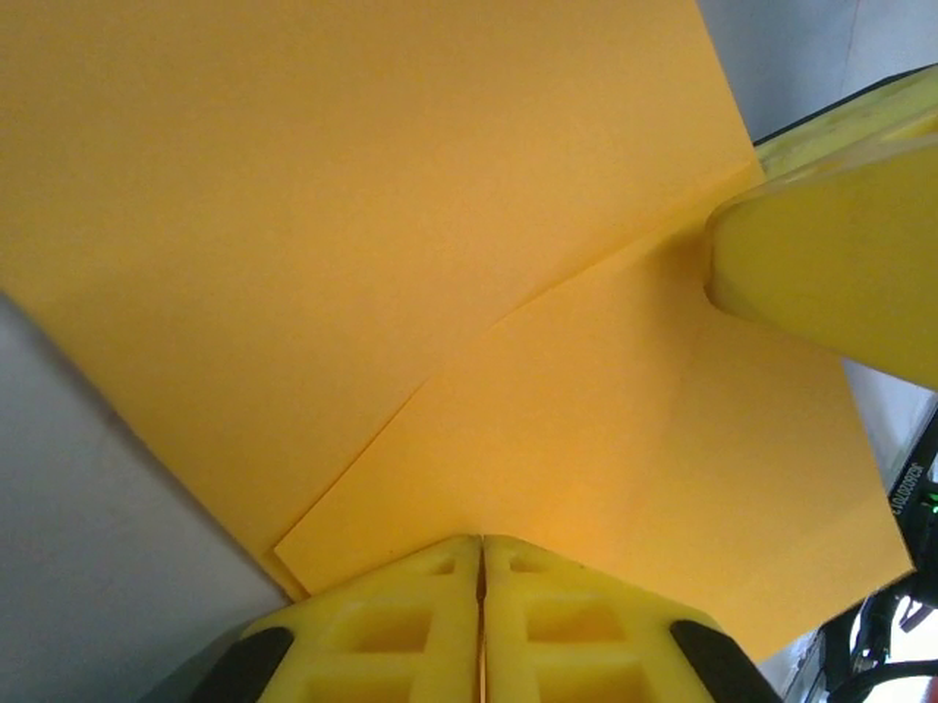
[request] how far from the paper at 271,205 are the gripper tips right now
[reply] From the end effector fingertips to the paper at 271,205 it is 64 mm.
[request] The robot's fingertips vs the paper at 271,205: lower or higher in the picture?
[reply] In the picture, the robot's fingertips appear lower than the paper at 271,205.
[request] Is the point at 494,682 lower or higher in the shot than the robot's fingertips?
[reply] In the shot, the point at 494,682 appears lower than the robot's fingertips.
